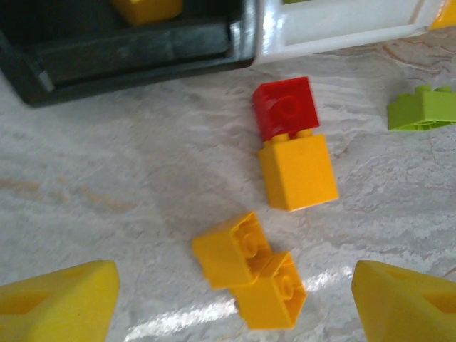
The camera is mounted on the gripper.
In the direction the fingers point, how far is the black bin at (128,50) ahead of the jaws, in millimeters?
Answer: 79 mm
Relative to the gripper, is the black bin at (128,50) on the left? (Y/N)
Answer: Y
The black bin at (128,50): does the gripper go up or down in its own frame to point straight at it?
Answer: up
